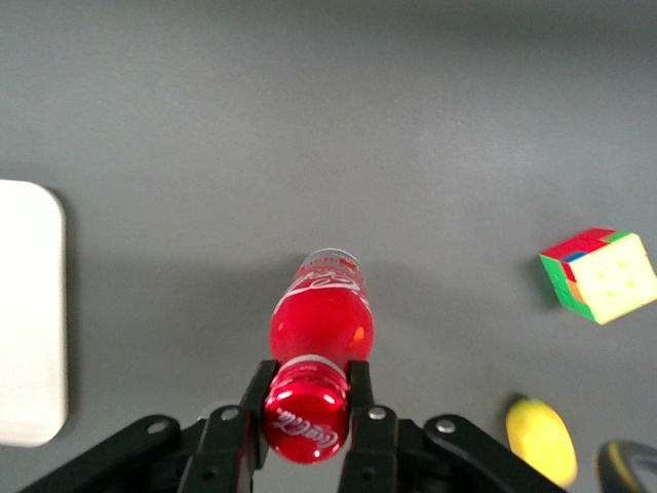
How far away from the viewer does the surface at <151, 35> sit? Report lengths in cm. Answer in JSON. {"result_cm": 35.3}
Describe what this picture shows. A black gripper is around a red Coca-Cola bottle above a grey surface, with a white rounded object on the left and a puzzle cube and a yellow lemon-like object on the right.
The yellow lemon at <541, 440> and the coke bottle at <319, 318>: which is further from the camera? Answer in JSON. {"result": "yellow lemon"}
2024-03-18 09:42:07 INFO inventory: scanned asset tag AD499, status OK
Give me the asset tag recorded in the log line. AD499
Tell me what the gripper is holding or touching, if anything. The gripper has a red bottle with a red cap between its black fingers.
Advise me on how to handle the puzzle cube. Grip opposite faces gently, without twisting layers.
